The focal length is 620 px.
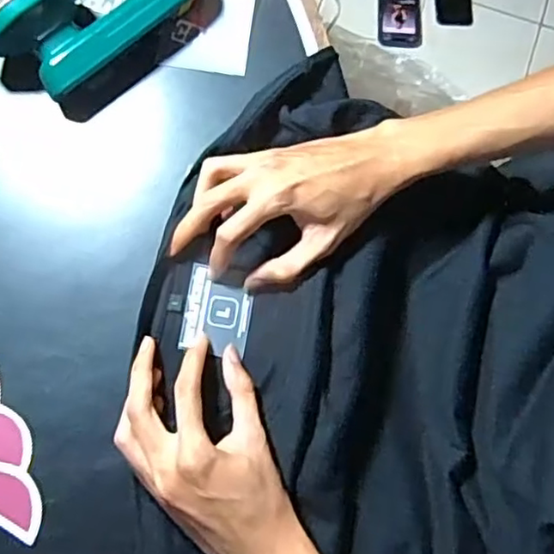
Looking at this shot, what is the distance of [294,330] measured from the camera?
481mm

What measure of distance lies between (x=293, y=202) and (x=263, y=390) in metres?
0.14

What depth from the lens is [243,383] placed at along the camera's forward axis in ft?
1.51

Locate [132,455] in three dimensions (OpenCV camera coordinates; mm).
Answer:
(-98, 118, 430)

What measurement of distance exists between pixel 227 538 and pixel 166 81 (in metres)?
0.35

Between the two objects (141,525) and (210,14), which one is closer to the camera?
(141,525)

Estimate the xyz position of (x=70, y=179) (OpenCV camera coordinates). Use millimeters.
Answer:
(-172, -81, 497)

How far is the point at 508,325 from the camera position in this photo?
502 mm

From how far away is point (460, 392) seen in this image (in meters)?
0.50

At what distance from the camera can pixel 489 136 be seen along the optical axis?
0.44m

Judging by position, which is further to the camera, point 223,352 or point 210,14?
point 210,14

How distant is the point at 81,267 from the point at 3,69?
0.19 metres

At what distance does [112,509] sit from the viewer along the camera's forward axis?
1.536 ft

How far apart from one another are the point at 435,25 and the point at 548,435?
88.2 centimetres

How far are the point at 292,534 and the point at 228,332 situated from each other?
0.458 feet

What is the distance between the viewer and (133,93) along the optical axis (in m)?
0.51

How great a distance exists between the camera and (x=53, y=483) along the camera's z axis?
1.530 feet

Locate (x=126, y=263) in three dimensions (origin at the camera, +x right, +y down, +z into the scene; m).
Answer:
(-0.121, -0.012, 0.492)

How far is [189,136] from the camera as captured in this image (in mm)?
505

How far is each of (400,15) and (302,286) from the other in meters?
0.82
